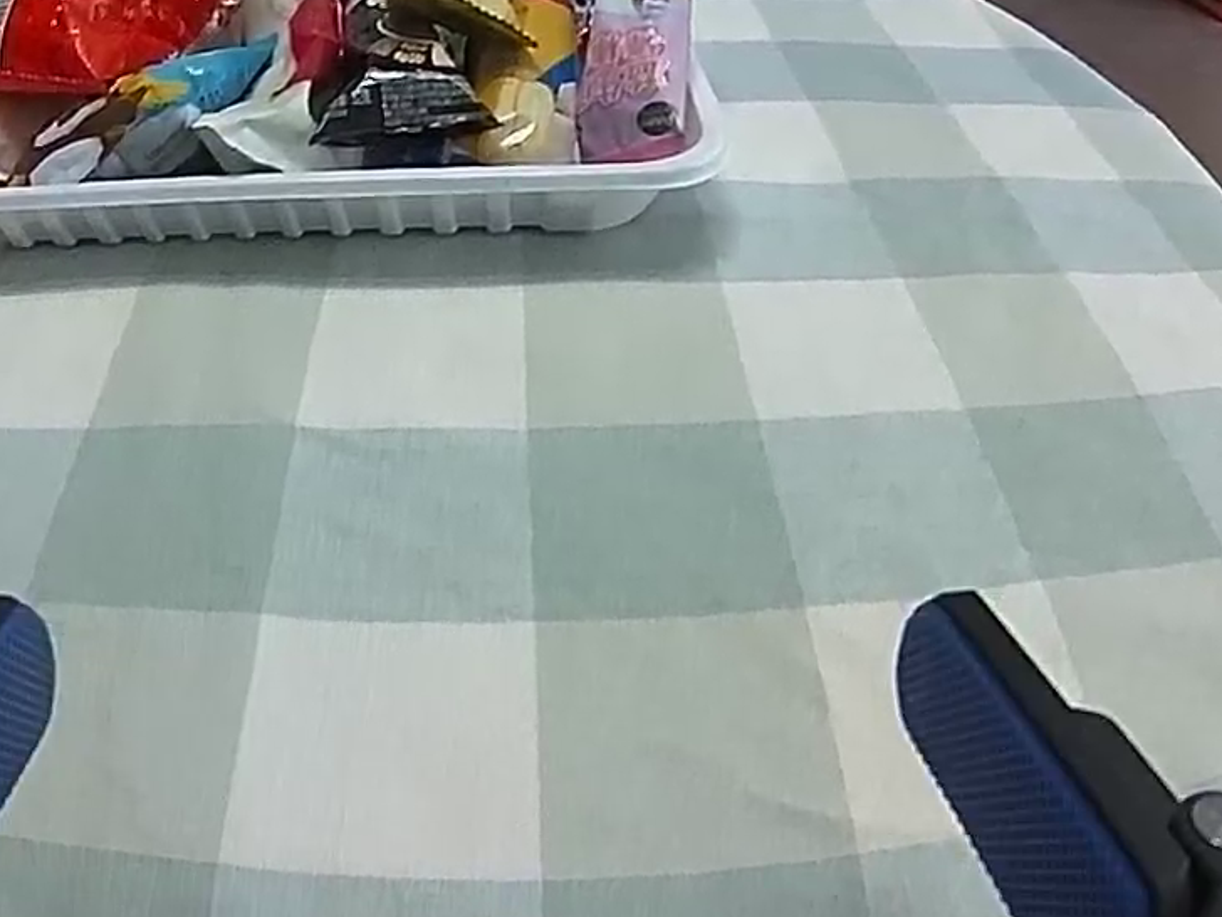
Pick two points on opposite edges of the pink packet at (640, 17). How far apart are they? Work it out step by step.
True size ≈ 3.1 cm
Edges: (588, 19), (692, 17)
Size in the image = √((692 - 588)² + (19 - 17)²) = 104 px
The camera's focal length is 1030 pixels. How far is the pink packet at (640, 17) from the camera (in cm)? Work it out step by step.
Distance = focal length · true size / size in the image = 1030 · 3.1 / 104 = 30.7 cm
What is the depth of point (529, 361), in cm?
24.7
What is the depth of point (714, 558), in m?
0.197
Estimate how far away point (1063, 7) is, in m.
1.671
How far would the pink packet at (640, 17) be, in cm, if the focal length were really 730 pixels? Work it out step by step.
Distance = focal length · true size / size in the image = 730 · 3.1 / 104 = 21.8 cm
